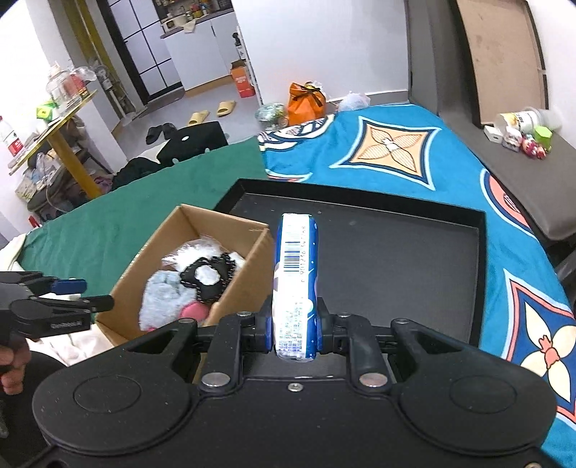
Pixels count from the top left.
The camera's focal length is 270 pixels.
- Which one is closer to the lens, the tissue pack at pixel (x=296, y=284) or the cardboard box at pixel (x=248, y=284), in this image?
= tissue pack
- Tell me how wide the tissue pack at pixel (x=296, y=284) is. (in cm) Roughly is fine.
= 2
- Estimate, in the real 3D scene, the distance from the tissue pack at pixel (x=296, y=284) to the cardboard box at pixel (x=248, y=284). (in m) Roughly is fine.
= 0.16
